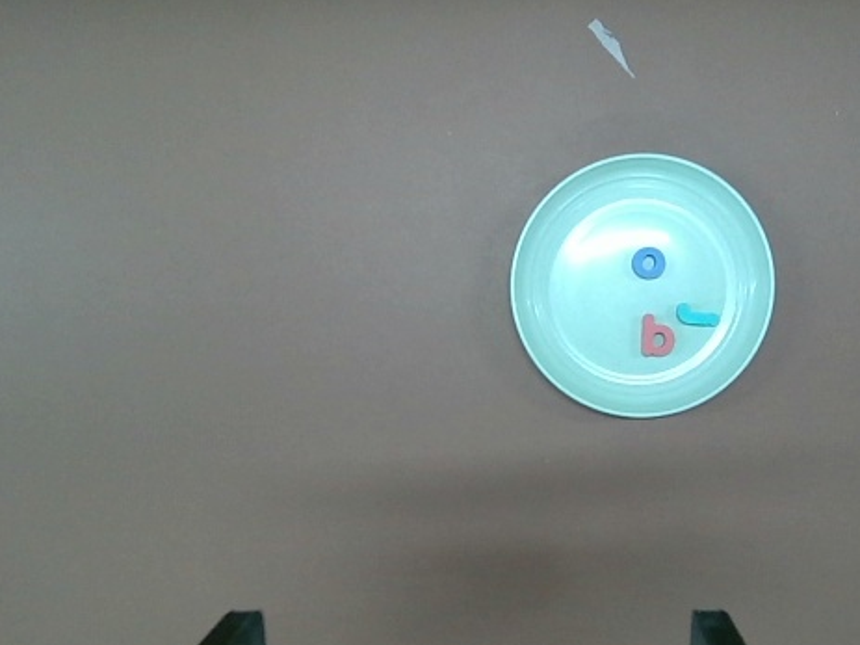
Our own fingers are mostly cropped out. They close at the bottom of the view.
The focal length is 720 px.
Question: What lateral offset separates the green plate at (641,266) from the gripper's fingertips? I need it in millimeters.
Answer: 99 millimeters right

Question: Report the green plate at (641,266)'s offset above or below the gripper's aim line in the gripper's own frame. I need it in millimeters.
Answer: 95 millimeters up

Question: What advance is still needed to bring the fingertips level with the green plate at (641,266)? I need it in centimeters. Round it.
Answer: 40 centimeters

